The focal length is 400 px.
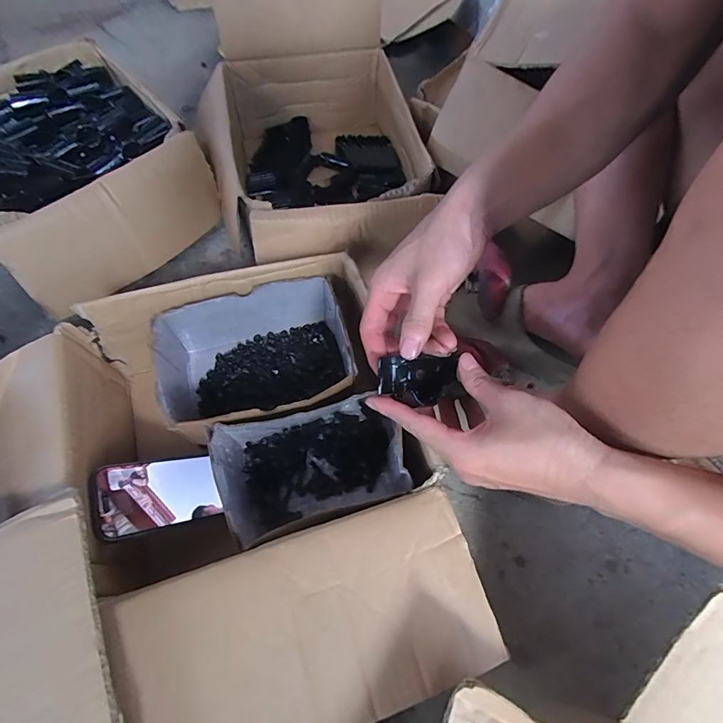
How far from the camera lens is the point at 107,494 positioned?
0.376 metres

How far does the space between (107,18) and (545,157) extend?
124.8cm

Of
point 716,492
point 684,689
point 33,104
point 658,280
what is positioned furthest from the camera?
point 33,104

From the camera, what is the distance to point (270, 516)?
459mm

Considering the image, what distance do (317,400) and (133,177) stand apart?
1.387 ft

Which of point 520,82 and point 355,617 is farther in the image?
point 520,82

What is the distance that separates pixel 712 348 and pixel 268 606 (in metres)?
0.327

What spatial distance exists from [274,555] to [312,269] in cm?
31.4

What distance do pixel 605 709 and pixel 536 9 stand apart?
2.780ft

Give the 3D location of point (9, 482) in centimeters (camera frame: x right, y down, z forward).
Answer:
(-33.4, 11.5, 38.4)

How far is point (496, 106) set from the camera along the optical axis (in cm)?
54.0

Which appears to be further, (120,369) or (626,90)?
(120,369)

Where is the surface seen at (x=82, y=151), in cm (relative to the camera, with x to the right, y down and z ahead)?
(-41.3, -31.1, 60.0)

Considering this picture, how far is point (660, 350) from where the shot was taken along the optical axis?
20.6cm

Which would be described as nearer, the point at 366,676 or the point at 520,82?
the point at 366,676

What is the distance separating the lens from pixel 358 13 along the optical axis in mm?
676

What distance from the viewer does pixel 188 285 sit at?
0.459m

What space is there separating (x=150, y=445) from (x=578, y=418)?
1.496 ft

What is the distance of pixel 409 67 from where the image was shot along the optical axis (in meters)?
0.969

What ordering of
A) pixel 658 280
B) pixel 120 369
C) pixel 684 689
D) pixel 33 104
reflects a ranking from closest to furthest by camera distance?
pixel 658 280, pixel 684 689, pixel 120 369, pixel 33 104

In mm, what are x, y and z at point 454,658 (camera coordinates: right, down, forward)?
(71, 227, 309)

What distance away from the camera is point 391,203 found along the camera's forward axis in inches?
20.96

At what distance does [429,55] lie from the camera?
3.199 ft
